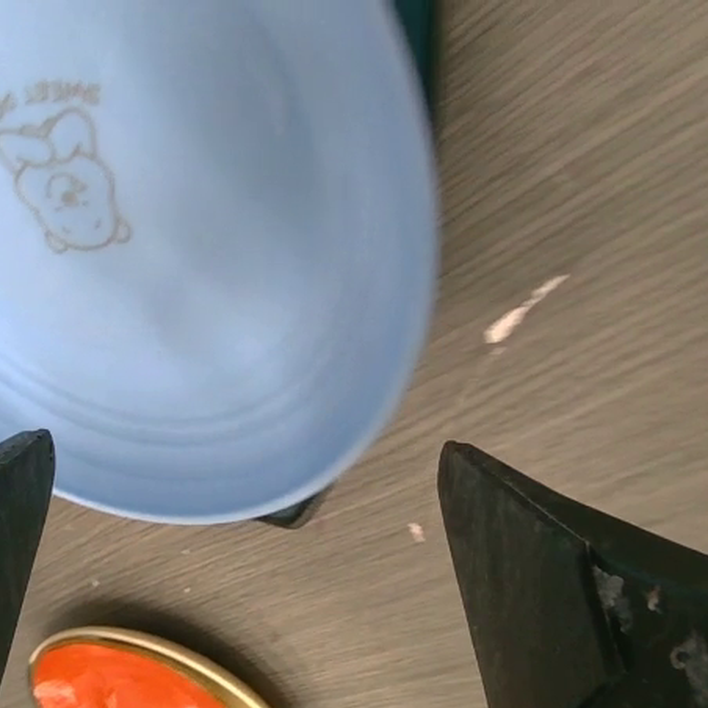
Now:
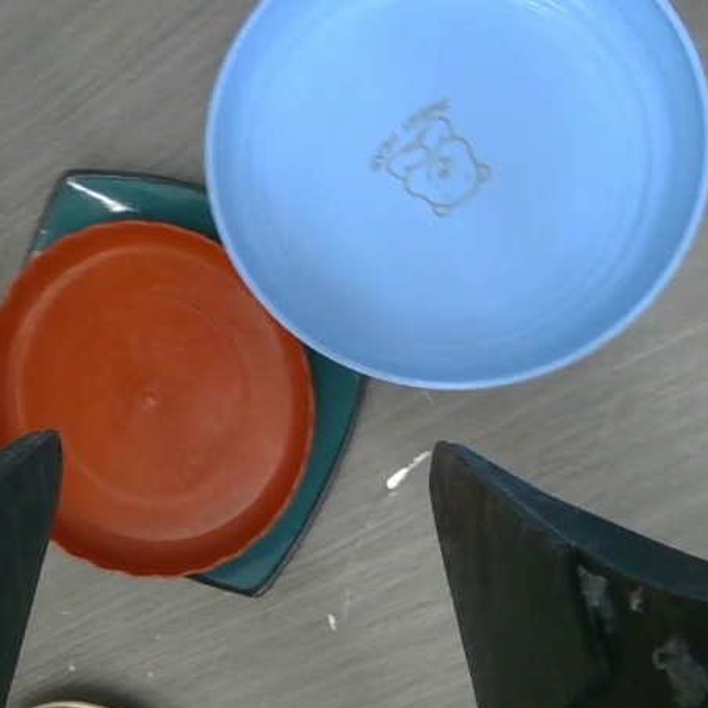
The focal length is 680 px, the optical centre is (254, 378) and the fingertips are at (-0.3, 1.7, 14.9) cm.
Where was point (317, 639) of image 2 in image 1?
[397, 553]
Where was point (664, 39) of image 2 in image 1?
out of view
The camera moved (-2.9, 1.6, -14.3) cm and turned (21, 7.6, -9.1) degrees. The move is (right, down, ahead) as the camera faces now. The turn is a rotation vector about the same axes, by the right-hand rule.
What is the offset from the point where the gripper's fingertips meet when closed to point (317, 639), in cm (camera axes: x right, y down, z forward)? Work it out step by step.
In image 1: (397, 553)
Lens distortion: small
With the camera's turn undone = (397, 553) rotated by (-21, -7.6, 9.1) degrees = (266, 873)
Disparity in y = 873 - 639 = 234 px
Pixels from centre = 873 - 378 = 495 px
Depth = (focal length * move down - pixels from centre * move ahead) / disparity = (680 * 1.6 - 495 * (-14.3)) / 234 = (1088 - (-7078.5)) / 234 = 8166.5 / 234 = 34.9 cm
Right of the camera = (x - centre x) * depth / focal length = (317 - 254) * 34.9 / 680 = 3.2 cm
Down from the camera = (y - centre y) * depth / focal length = (639 - 378) * 34.9 / 680 = 13.4 cm
Offset = (right, down, depth) - fingertips = (3.2, 13.4, 34.9) - (-0.3, 1.7, 14.9) = (3.5, 11.7, 20.0) cm
Between the fingers? no
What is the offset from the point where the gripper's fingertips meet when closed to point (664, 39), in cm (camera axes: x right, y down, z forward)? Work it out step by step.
In image 1: out of view, so can't triangulate
Estimated depth ~ 25.4 cm
Right of the camera ~ 15.6 cm
Down from the camera ~ -12.8 cm
Offset = (right, down, depth) - fingertips = (15.6, -12.8, 25.4) - (-0.3, 1.7, 14.9) = (15.9, -14.5, 10.5) cm
Between the fingers? no
